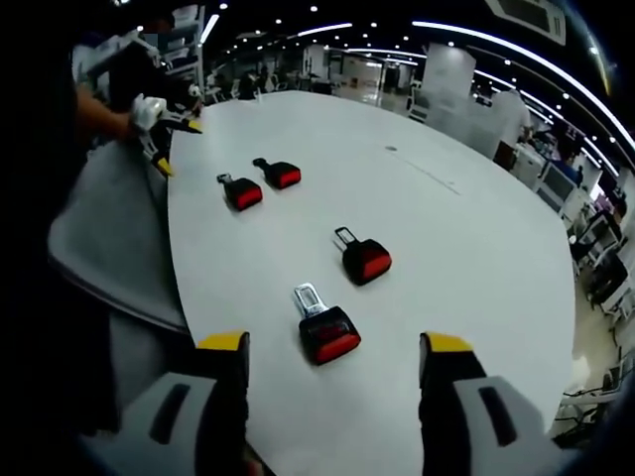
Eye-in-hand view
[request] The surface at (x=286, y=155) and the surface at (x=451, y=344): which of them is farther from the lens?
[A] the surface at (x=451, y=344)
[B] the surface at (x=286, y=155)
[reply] B
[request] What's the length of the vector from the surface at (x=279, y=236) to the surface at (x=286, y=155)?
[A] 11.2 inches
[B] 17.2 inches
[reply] A
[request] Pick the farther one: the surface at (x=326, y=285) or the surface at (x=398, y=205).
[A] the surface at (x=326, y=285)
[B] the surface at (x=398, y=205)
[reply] B
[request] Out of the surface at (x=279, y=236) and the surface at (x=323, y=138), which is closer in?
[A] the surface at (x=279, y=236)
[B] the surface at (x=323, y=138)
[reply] A
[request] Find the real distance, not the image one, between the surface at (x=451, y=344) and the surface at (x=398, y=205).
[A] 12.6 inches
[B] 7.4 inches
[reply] A
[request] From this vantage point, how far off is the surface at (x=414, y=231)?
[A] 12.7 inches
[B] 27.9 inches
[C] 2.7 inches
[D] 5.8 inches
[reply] A
